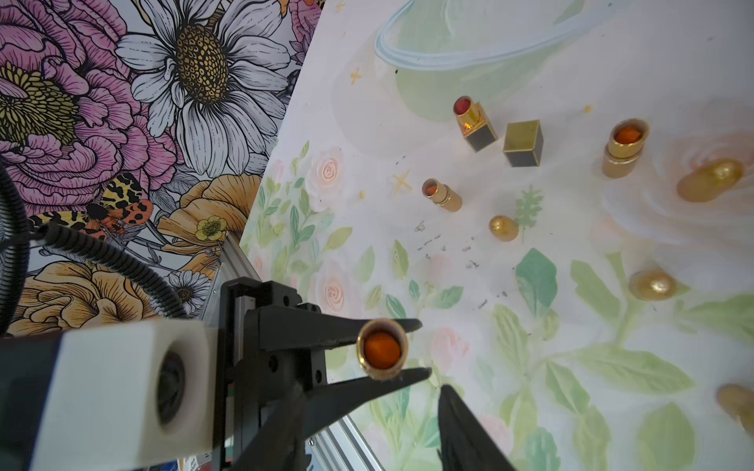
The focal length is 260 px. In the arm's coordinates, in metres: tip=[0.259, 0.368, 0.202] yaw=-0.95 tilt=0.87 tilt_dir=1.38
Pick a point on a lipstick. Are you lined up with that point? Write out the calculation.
Lipstick: pixel (382, 349)
Where the gripper would land if lowered straight down: (503, 327)
Error right in the picture ≈ -0.002 m
Error up in the picture ≈ 0.013 m (as if seen from straight overhead; perspective puts the point's pixel below the landing spot)
Picture right, in the arm's axes = (cos(yaw), sin(yaw)) = (cos(-0.95), sin(-0.95)) = (0.582, -0.813)
Picture up, in the arm's axes = (-sin(yaw), cos(yaw)) = (0.813, 0.582)
Move = error right · picture right + error up · picture up = -0.002 · (0.582, -0.813) + 0.013 · (0.813, 0.582) = (0.009, 0.009) m
Goal = tip + move = (0.259, 0.368) + (0.009, 0.009) = (0.268, 0.377) m
Length of the move = √(0.009² + 0.009²) = 0.013 m
Lined up (within 0.02 m)? 0.013 < 0.02, so yes
